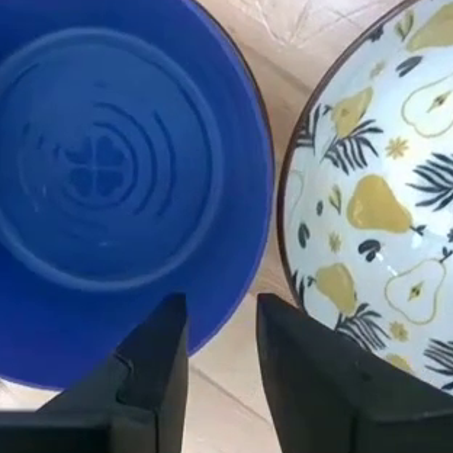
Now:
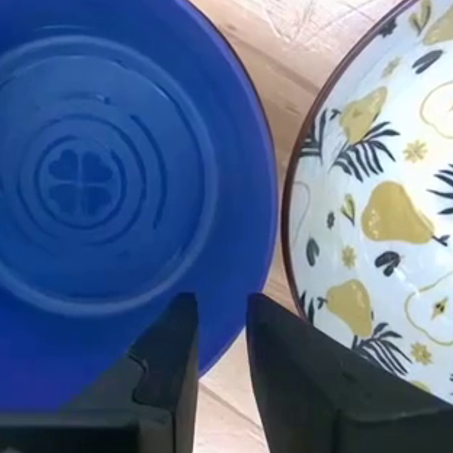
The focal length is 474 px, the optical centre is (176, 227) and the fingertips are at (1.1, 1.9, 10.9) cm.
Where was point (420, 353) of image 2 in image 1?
[397, 331]
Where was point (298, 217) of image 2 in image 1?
[292, 202]
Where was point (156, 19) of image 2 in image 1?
[170, 19]
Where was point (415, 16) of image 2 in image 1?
[400, 25]
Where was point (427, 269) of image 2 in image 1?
[405, 256]
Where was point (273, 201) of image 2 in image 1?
[269, 189]
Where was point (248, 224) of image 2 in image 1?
[247, 208]
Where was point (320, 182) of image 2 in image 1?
[312, 172]
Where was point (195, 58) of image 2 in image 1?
[204, 55]
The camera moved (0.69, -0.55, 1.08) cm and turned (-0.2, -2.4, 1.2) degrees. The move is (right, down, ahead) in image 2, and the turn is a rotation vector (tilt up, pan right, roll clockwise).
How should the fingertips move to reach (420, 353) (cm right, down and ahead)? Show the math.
In image 1: (397, 331)
Lens distortion: small
Corrected for the turn = (397, 331) rotated by (0.2, 2.4, -1.2) degrees = (424, 326)
Disparity in y = 326 - 353 = -27 px
Pixels from centre = 326 - 227 = 99 px
Depth = (focal length * move down - pixels from centre * move ahead) / disparity = (474 * (-0.55) - 99 * 1.08) / (-27) = (-260.7 - 106.92) / (-27) = -367.62 / (-27) = 13.6 cm
Right of the camera = (x - centre x) * depth / focal length = (420 - 176) * 13.6 / 474 = 7.0 cm
Down from the camera = (y - centre y) * depth / focal length = (353 - 227) * 13.6 / 474 = 3.6 cm
From the fingertips = (right, down, depth) - fingertips = (7.0, 3.6, 13.6) - (1.1, 1.9, 10.9) = (5.9, 1.7, 2.7) cm
Would the fingertips close on that exact spot? no
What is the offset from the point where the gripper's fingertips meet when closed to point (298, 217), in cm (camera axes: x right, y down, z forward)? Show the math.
In image 1: (292, 202)
Lens distortion: small
Corrected for the turn = (292, 202) rotated by (0.2, 2.4, -1.2) degrees = (313, 197)
Disparity in y = 197 - 217 = -20 px
Pixels from centre = 197 - 227 = -30 px
Depth = (focal length * move down - pixels from centre * move ahead) / disparity = (474 * (-0.55) - (-30) * 1.08) / (-20) = (-260.7 - (-32.4)) / (-20) = -228.3 / (-20) = 11.4 cm
Right of the camera = (x - centre x) * depth / focal length = (298 - 176) * 11.4 / 474 = 2.9 cm
Down from the camera = (y - centre y) * depth / focal length = (217 - 227) * 11.4 / 474 = -0.2 cm
From the fingertips = (right, down, depth) - fingertips = (2.9, -0.2, 11.4) - (1.1, 1.9, 10.9) = (1.8, -2.1, 0.5) cm
Would the fingertips close on that exact spot? no
